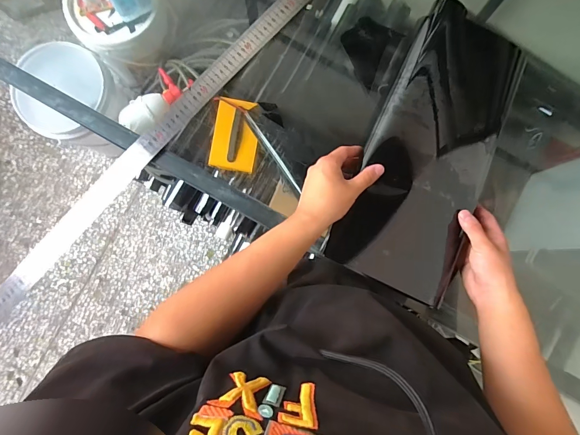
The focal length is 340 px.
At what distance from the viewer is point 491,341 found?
399 millimetres

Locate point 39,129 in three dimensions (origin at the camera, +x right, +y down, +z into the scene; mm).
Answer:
(-792, -280, 1066)

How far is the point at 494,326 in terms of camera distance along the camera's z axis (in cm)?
40.1

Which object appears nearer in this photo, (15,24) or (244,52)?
(244,52)

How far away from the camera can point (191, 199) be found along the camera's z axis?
1156 millimetres

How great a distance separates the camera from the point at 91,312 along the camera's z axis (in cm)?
132.8

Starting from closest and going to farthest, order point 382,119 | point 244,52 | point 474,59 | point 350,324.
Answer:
point 350,324
point 382,119
point 244,52
point 474,59

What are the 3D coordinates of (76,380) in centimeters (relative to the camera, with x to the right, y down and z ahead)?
(-16.9, 12.9, 26.6)

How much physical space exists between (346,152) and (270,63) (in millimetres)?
874

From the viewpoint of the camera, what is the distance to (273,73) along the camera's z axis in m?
1.165

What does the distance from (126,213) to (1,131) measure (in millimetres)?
600

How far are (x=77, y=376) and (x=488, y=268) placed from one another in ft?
1.468

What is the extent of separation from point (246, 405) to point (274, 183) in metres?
0.899

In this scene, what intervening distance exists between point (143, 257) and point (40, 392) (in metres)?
1.158

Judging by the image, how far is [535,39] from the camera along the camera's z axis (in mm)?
994

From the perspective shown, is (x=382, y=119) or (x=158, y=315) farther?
(x=382, y=119)

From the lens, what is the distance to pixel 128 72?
1146mm

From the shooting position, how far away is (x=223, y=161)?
1.043m

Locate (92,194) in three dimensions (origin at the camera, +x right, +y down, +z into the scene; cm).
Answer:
(-30.7, -3.6, 52.3)

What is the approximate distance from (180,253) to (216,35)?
82.0cm

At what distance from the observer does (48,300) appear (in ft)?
4.340

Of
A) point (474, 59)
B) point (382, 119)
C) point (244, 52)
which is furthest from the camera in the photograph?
point (474, 59)

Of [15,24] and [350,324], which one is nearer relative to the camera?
[350,324]
